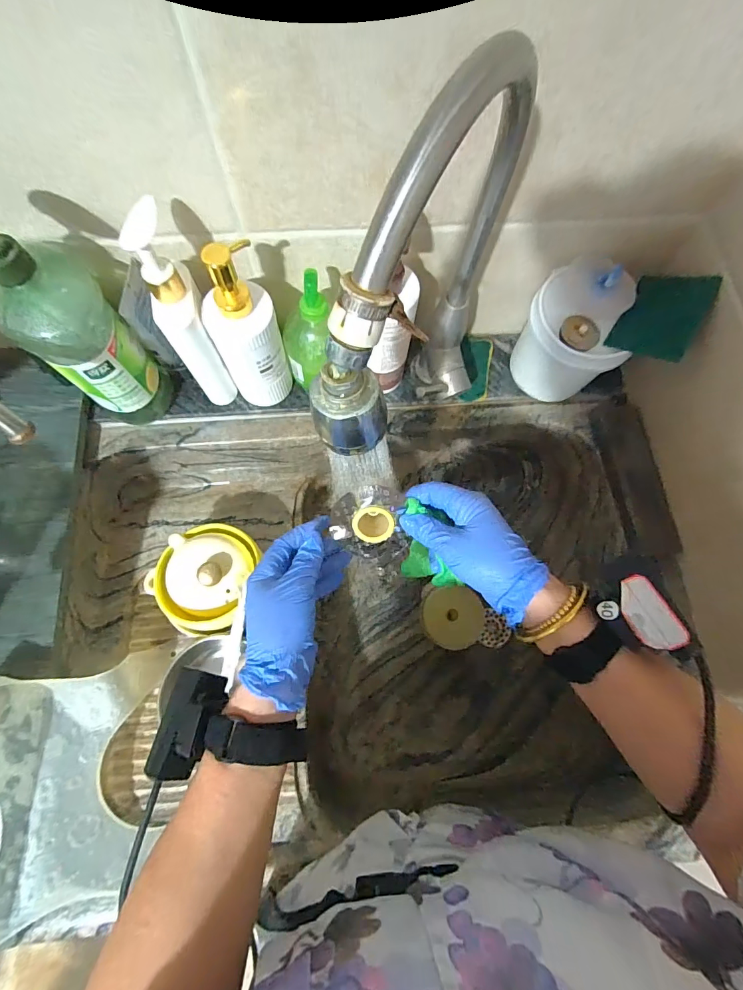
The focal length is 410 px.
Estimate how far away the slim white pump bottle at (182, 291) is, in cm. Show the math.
Edges: (133, 204), (225, 406)
Physical size ≈ 24.4 cm
Size in pixels = √((225 − 133)² + (406 − 204)²) = 222 px
Depth = focal length × physical size ÷ size in pixels = 410 × 24.4 ÷ 222 = 45.1 cm
